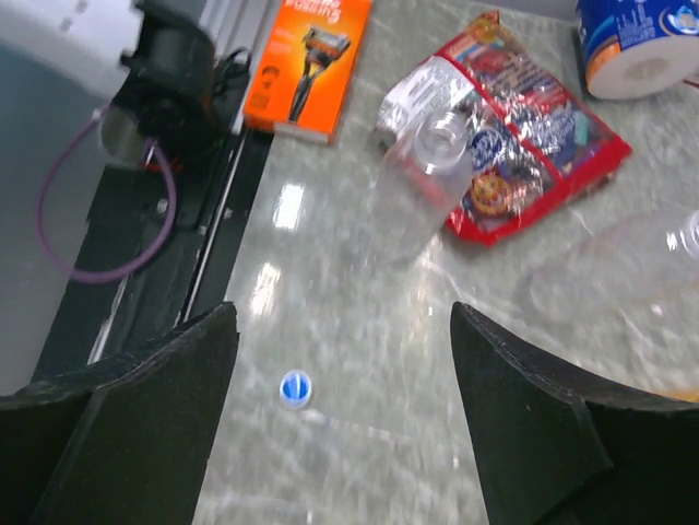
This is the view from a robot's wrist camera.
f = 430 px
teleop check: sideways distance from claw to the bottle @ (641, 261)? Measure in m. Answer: 0.195 m to the right
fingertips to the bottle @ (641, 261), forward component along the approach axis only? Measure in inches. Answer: approx. 4.0 in
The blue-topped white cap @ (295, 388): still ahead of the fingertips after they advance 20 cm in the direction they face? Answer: no
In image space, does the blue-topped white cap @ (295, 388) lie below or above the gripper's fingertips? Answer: below
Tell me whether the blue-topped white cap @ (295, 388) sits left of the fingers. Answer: yes
